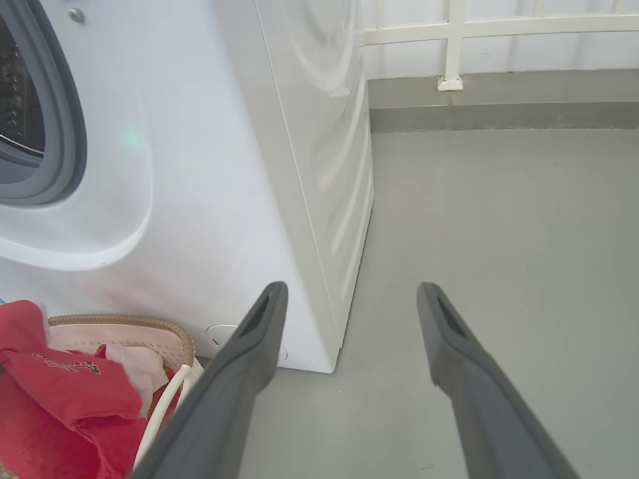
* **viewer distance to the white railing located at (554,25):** 73.1 cm.
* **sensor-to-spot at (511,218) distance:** 58.1 cm.
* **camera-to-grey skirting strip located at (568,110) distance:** 75.0 cm.
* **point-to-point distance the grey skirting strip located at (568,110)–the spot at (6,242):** 109.3 cm.
